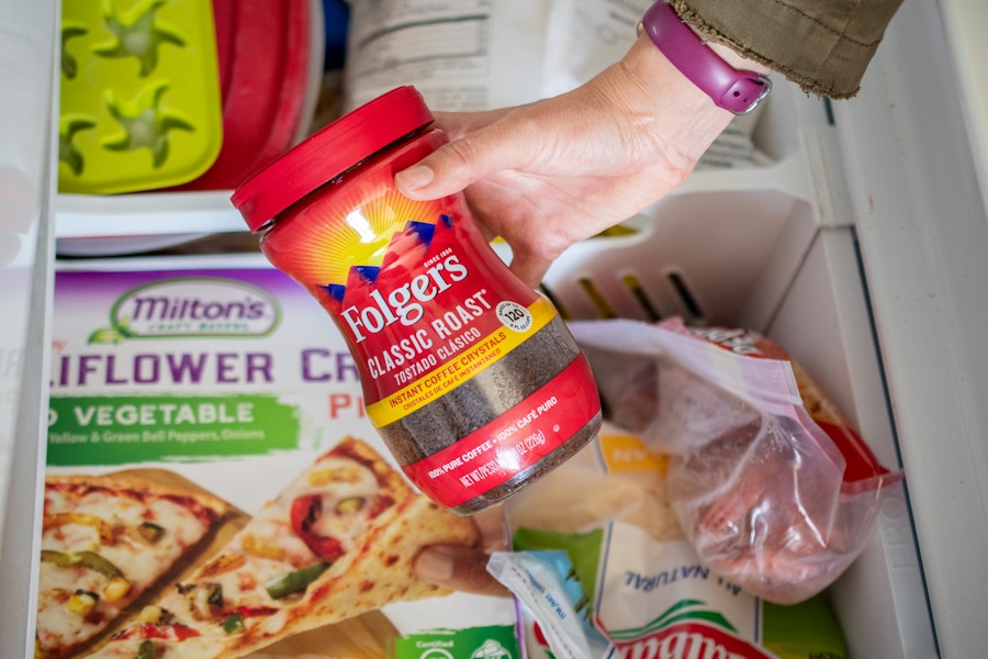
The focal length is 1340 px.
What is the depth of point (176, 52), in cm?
74.9
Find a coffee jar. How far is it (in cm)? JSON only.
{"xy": [426, 308], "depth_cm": 57.4}
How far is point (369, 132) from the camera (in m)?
0.563
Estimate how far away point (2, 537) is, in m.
0.581
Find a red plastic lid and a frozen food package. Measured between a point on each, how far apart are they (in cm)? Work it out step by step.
Red plastic lid: at (329, 154), depth ≈ 55.8 cm
Frozen food package: at (744, 450), depth ≈ 69.7 cm
Difference in the image plane ≈ 24.0 cm
Depth difference = 69.7 - 55.8 = 13.9 cm
Straight-line distance = sqrt(difference in the image plane^2 + depth difference^2) = sqrt(24.0^2 + 13.9^2) = 27.7 cm
